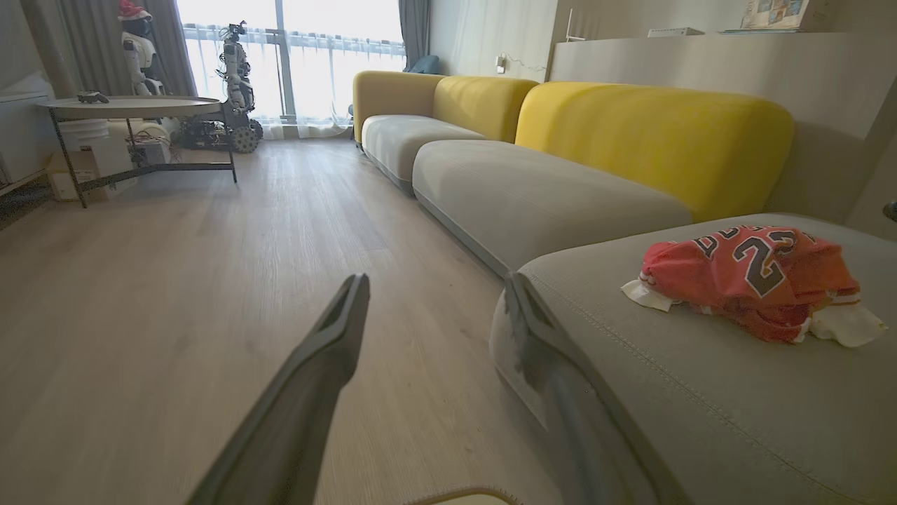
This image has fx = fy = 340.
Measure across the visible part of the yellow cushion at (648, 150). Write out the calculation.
Real span ≈ 110.6 cm
Opposite edges: (516, 137), (782, 165)
Span in the image = √((782 - 516)² + (165 - 137)²) = 267 px
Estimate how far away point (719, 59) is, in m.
1.223
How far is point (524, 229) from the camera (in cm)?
98.4
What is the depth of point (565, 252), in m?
0.656
